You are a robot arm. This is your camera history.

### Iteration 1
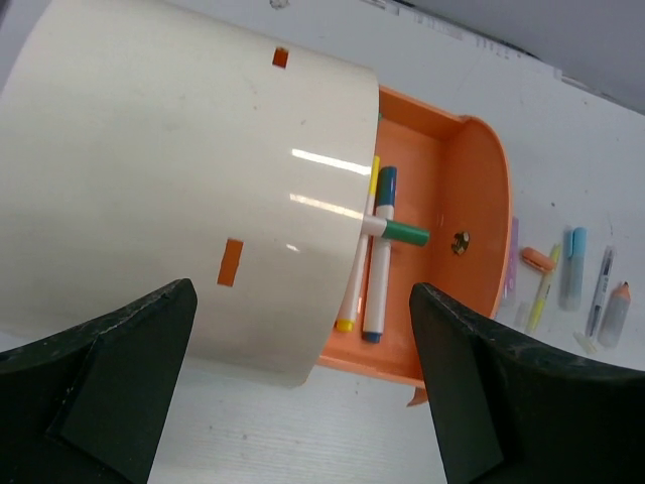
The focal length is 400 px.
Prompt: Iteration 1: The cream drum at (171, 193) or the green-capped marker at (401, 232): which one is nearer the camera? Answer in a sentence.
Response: Looking at the cream drum at (171, 193) and the green-capped marker at (401, 232), the camera sits closer to the cream drum.

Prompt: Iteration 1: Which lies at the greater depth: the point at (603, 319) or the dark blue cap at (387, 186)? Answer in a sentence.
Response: Of the pair the point at (603, 319) and the dark blue cap at (387, 186), the one farther out is the point at (603, 319).


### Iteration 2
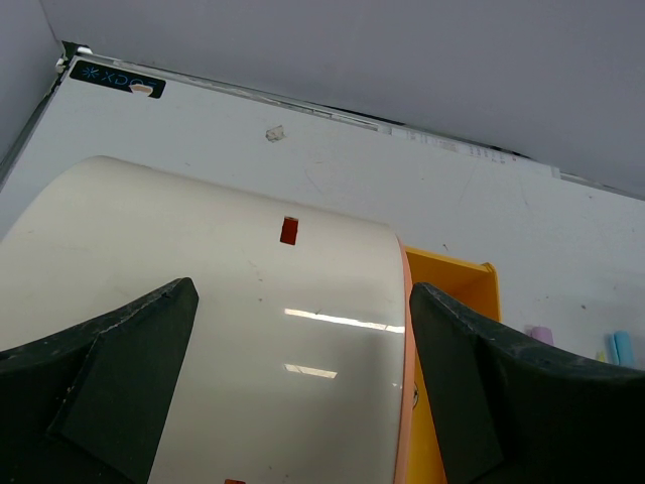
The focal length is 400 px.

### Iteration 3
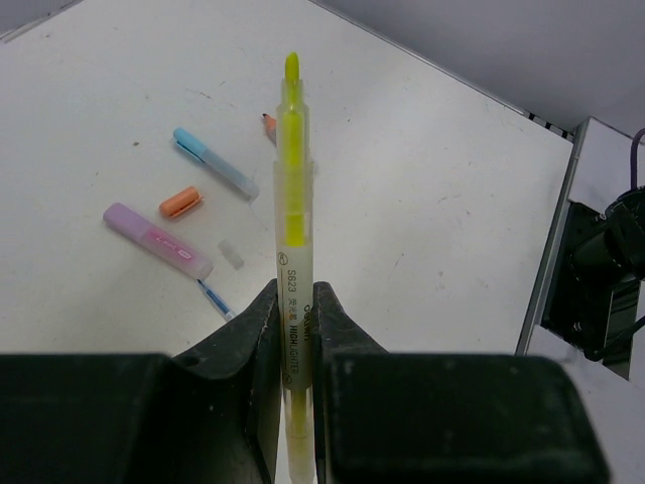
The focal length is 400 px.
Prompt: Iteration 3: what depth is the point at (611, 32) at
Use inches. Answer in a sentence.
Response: Measured from the camera, the point at (611, 32) is 20.8 inches away.

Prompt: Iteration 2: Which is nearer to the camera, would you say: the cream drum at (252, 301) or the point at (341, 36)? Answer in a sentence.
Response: Of the two, the cream drum at (252, 301) and the point at (341, 36), the one nearest the camera is the cream drum at (252, 301).

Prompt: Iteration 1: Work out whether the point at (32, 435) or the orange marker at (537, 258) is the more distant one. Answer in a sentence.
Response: Of the point at (32, 435) and the orange marker at (537, 258), the camera is farther from the orange marker at (537, 258).

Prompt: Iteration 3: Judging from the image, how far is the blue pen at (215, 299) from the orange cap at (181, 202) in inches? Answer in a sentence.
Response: The straight-line distance between the blue pen at (215, 299) and the orange cap at (181, 202) is 4.3 inches.

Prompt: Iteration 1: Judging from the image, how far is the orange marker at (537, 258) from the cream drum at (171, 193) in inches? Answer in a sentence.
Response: Between the orange marker at (537, 258) and the cream drum at (171, 193), the distance is 19.7 inches.

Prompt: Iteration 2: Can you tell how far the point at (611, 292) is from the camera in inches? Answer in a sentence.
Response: Judging by eye, the point at (611, 292) is 21.5 inches from the camera.

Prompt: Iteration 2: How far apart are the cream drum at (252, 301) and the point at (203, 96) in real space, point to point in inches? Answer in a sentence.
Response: A straight line from the cream drum at (252, 301) to the point at (203, 96) would be 17.5 inches long.

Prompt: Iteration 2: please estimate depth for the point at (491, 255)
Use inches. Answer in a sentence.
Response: Along the camera's viewing axis, the point at (491, 255) is 20.6 inches out.

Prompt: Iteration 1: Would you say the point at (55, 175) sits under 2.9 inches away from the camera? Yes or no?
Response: no

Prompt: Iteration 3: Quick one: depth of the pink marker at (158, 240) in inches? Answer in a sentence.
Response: The pink marker at (158, 240) lies at roughly 15.2 inches from the camera.

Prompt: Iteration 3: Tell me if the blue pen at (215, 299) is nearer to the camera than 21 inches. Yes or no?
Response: yes

